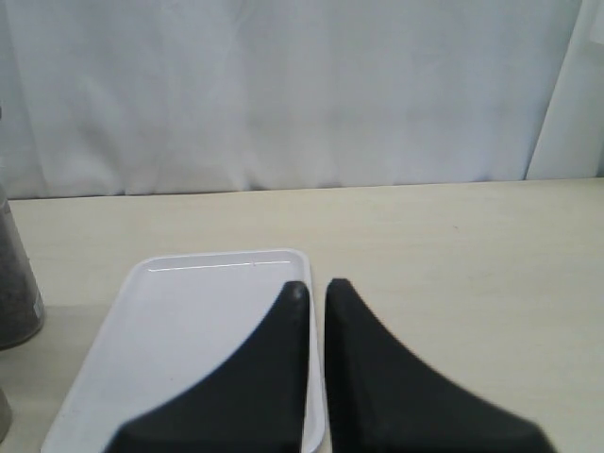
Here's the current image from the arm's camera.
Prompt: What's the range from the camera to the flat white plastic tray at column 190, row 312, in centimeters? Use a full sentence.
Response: From the lens, the flat white plastic tray at column 190, row 312 is about 46.2 centimeters away.

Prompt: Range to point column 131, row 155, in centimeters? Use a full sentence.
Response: The estimated depth of point column 131, row 155 from the camera is 68.9 centimeters.

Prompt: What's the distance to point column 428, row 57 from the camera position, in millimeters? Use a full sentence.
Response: Point column 428, row 57 appears at a camera distance of 617 millimeters.

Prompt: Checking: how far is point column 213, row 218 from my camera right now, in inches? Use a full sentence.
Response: The estimated depth of point column 213, row 218 from the camera is 25.5 inches.

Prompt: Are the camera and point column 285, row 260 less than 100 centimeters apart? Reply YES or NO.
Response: YES

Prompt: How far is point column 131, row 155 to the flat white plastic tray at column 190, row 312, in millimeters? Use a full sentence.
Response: The direct distance between point column 131, row 155 and the flat white plastic tray at column 190, row 312 works out to 322 millimeters.

